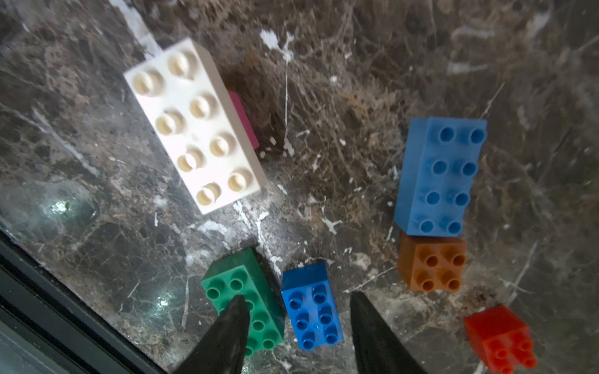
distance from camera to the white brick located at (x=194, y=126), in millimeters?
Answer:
90 millimeters.
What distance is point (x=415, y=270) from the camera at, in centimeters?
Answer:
13.3 centimeters.
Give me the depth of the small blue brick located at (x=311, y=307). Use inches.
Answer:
5.5 inches.
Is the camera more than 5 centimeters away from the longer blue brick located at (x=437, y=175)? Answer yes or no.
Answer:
Yes.
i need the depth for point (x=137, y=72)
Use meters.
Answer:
0.082 meters.
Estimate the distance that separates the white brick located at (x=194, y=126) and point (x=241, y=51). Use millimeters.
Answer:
56 millimeters.
